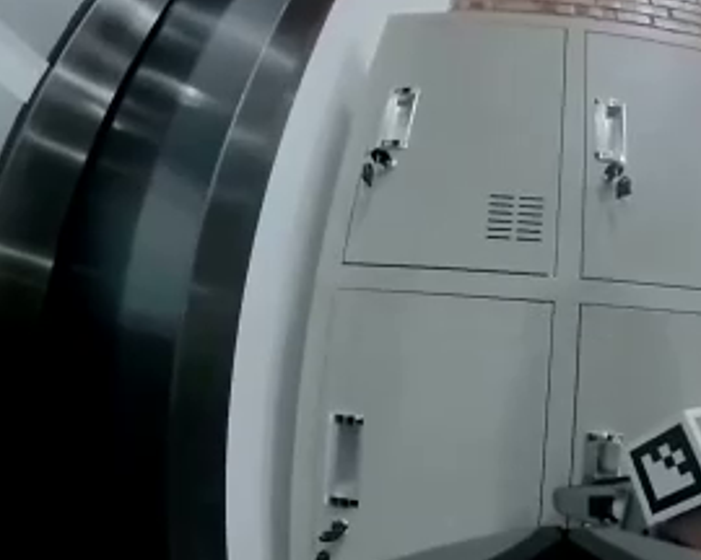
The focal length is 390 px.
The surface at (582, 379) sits 33.8 cm from the camera.
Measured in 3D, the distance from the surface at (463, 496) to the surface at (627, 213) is 35.8 cm.
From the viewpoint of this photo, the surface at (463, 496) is 36.1 cm away.
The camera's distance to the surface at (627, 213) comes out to 34.8 cm.
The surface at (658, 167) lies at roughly 34.3 cm from the camera.
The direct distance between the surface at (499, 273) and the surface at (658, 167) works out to 22.4 cm.
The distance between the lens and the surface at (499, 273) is 38.4 cm.
